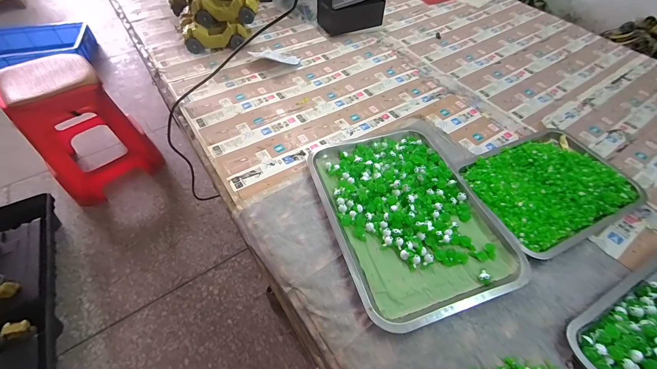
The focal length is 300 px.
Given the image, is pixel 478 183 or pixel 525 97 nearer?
pixel 478 183

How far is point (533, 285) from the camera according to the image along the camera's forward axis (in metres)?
0.44

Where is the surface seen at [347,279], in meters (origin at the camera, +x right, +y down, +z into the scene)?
(0.028, 0.140, 0.439)

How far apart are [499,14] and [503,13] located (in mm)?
20

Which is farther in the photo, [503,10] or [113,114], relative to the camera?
[113,114]

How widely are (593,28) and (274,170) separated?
6.885 ft

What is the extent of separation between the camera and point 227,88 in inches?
27.63

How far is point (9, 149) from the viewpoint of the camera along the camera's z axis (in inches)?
55.33

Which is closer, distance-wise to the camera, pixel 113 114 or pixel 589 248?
pixel 589 248

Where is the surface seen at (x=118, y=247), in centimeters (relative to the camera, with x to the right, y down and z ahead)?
(-85.2, 25.5, 120.6)

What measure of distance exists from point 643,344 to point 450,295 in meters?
0.23

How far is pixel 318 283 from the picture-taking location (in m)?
0.43

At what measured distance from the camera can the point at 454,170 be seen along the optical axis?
1.803 ft

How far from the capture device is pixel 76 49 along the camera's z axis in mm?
1793

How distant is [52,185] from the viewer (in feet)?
4.43

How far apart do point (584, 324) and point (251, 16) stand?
91.1 cm

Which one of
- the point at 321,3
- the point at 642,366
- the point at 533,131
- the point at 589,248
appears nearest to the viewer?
the point at 642,366

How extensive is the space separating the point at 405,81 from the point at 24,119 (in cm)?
128.9

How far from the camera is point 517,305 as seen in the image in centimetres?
42.3

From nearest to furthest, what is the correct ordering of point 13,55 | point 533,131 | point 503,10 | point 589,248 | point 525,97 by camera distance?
point 589,248 → point 533,131 → point 525,97 → point 503,10 → point 13,55

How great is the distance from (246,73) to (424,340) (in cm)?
68.1

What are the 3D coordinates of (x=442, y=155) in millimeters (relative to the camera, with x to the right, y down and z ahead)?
(217, -56, 569)

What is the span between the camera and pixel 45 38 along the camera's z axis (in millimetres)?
1910
